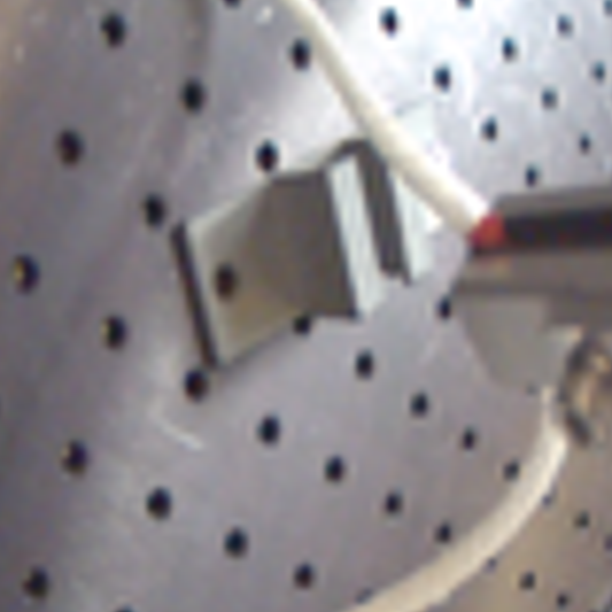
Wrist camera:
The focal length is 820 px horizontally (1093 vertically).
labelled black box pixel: not visible
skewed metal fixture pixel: <298, 251>
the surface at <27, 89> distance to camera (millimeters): 177
